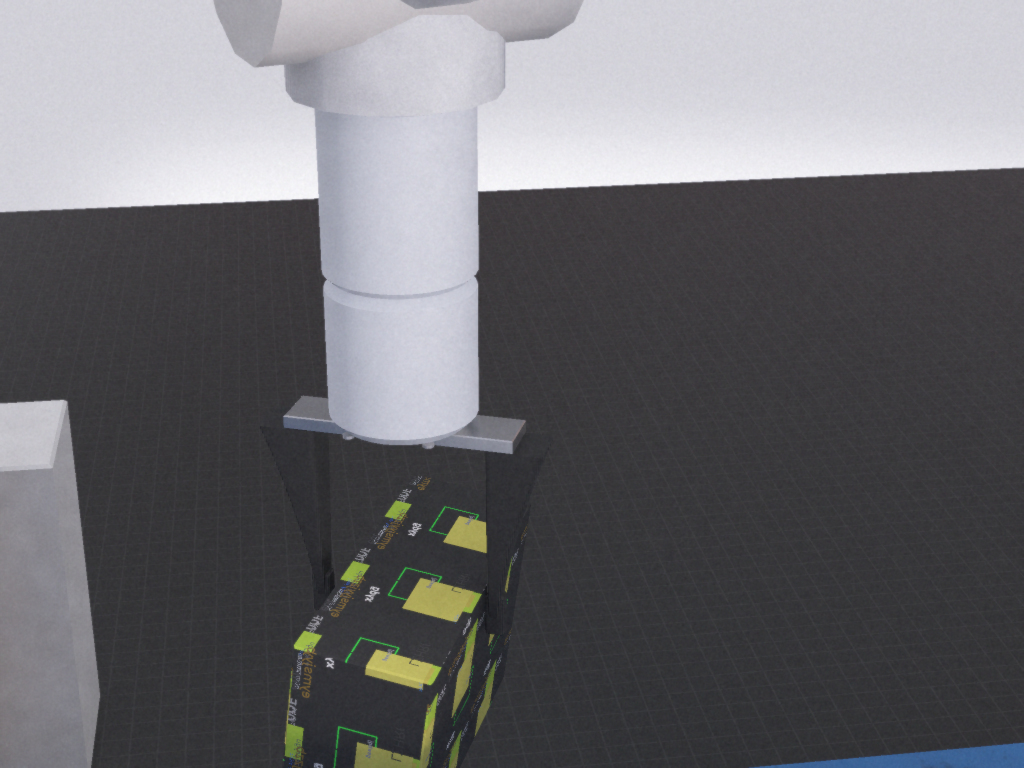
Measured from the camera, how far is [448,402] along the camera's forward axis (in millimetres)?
692

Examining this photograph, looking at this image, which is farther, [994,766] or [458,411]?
[458,411]

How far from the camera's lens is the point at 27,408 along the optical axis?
2.174 meters

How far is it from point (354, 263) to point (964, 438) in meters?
2.640

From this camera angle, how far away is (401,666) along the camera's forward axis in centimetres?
68.0

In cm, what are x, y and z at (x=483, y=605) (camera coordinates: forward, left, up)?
(74.6, 1.2, -9.5)

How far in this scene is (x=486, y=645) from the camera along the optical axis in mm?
779

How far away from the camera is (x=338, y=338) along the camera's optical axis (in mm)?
686

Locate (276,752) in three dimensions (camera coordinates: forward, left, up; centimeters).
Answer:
(226.3, 30.8, -48.2)

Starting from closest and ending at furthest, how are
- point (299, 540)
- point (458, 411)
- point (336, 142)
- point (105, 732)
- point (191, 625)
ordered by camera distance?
point (336, 142) < point (458, 411) < point (105, 732) < point (191, 625) < point (299, 540)

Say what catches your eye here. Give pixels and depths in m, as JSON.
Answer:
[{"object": "box", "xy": [403, 641], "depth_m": 0.696}]

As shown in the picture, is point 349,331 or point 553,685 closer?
point 349,331

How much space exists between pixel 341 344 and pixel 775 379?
2777mm

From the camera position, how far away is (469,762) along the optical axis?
2.242 meters

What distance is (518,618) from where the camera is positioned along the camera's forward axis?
257.1cm

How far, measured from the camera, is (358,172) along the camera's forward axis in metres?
0.649

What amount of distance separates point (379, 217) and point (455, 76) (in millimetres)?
62

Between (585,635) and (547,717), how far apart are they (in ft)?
0.713
